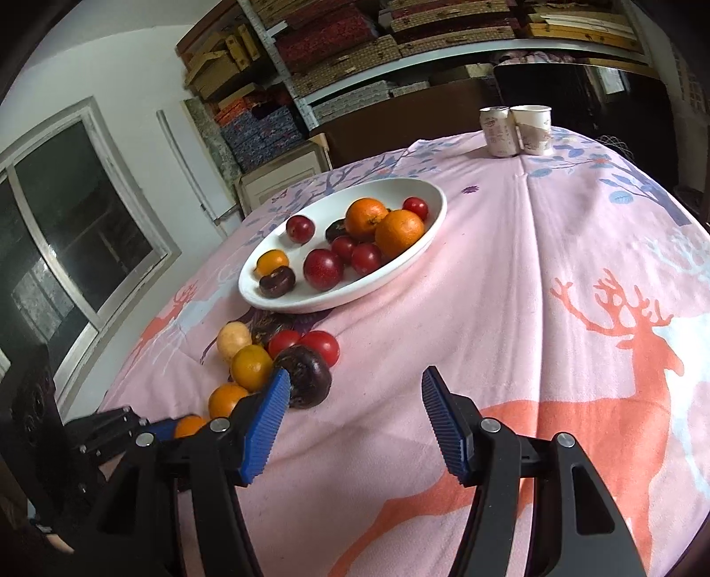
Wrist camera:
1. How far off is the point at <454, 244> from whoever took this picture?
A: 36.9cm
B: 54.6cm
C: 25.0cm
C: 25.0cm
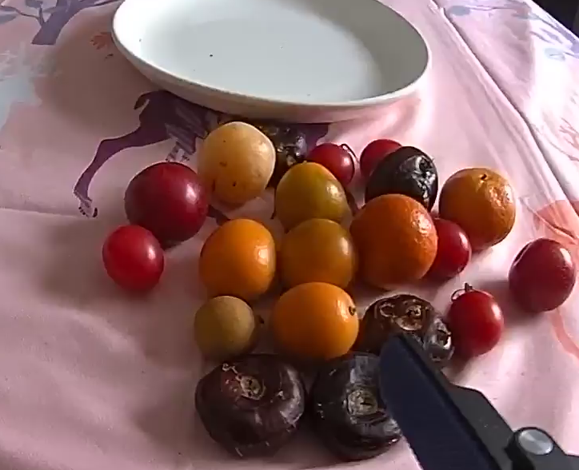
2. How far off is the point at <566, 36> from whoever took this picture?
A: 53.3cm
B: 20.6cm
C: 33.1cm
D: 85.7cm
A: 53.3cm
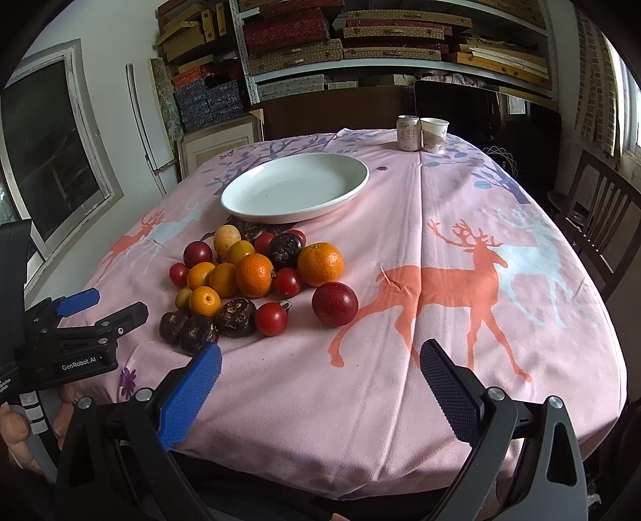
3. How far off is the point at <278, 225> from whoever took this picture?
A: 58.5cm
B: 35.2cm
B: 35.2cm
